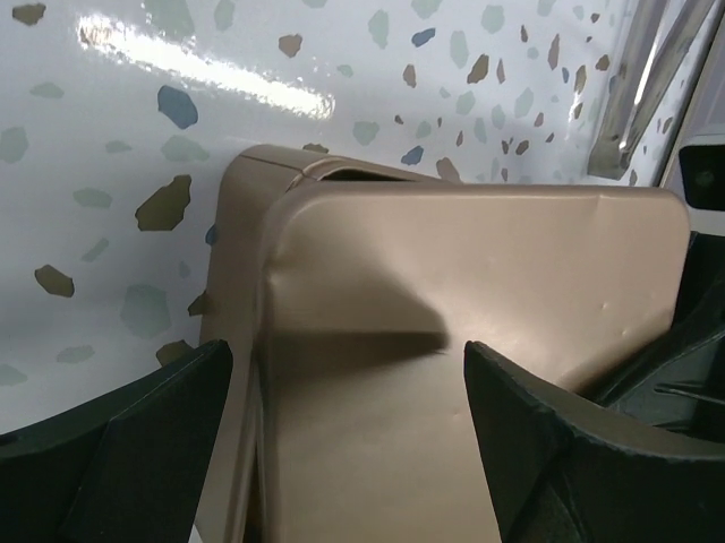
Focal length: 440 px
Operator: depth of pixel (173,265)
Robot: Approximately 17.5 cm.
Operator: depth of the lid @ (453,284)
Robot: Approximately 14.5 cm.
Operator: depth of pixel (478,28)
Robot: Approximately 23.7 cm.
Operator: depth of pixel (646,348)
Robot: Approximately 19.7 cm.
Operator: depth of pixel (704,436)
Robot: Approximately 20.3 cm.
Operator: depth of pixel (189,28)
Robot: Approximately 15.4 cm.
